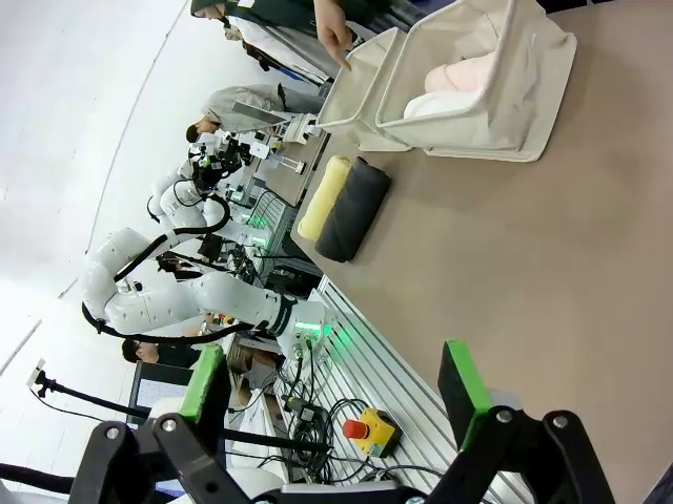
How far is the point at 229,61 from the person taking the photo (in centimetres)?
378.7

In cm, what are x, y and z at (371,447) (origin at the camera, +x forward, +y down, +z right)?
(69.5, 37.0, 6.7)

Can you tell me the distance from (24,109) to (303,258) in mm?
3906

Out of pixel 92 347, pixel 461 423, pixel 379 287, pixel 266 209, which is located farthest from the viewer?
pixel 92 347

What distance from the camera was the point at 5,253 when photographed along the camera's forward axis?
11.095 ft

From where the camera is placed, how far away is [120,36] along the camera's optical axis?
3.263 m

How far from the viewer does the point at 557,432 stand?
0.081m

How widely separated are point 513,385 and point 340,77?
2.658 feet

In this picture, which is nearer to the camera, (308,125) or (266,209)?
(308,125)

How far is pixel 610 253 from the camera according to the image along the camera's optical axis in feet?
1.027

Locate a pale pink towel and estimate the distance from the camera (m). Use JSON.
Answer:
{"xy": [468, 71], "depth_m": 0.519}

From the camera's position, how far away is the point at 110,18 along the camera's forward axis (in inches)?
124.08

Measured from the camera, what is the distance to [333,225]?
30.54 inches

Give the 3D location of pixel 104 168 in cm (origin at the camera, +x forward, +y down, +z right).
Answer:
(366.2, -102.4, -259.9)

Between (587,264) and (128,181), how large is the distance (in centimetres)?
442.8

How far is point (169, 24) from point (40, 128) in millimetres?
1889

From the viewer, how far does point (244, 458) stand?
1.168 metres

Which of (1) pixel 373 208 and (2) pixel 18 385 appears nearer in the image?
(1) pixel 373 208
